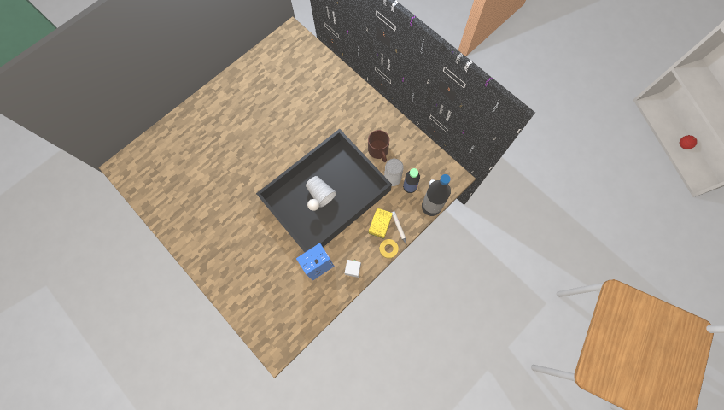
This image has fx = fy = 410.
- Can you see whether the box at 315,261 or the mug at 378,142 is farther from the camera?
- the mug
- what is distance of the cup at 320,190 to the camera
Measure in m. Roughly is fine.
- 1.5m
- Along the viewing direction, how far away is the bottle at 411,181? Measure in m. Roughly is fine.
- 1.5m
- Of the spot at 345,224 and the spot at 478,179, which one is farther from the camera?
- the spot at 478,179
- What is the distance between the camera and the spot at 323,169? Measure in m. Roughly is fine.
- 1.6m
